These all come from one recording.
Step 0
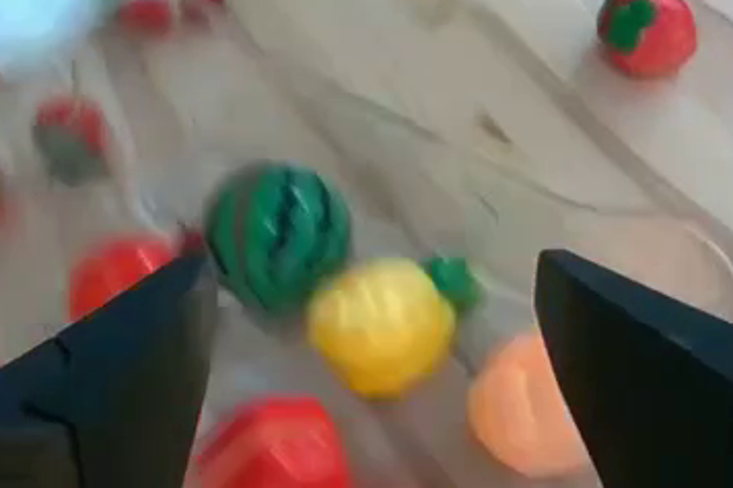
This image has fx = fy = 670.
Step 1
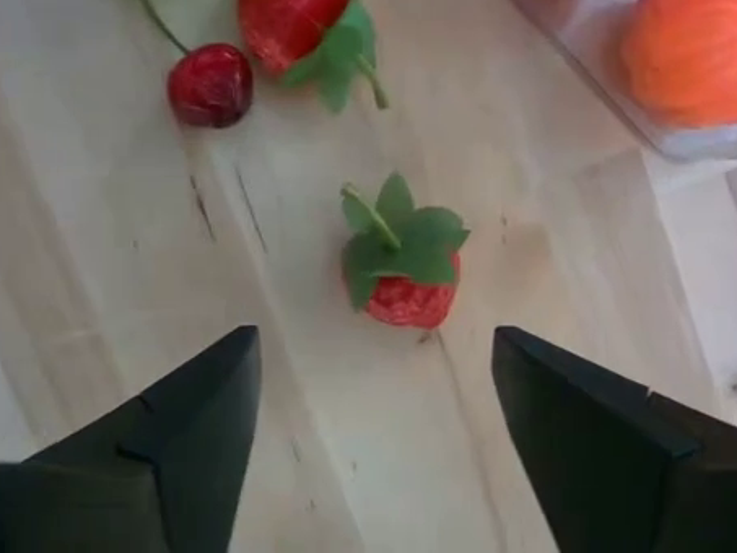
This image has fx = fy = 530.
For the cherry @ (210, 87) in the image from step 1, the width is 0.021 m.
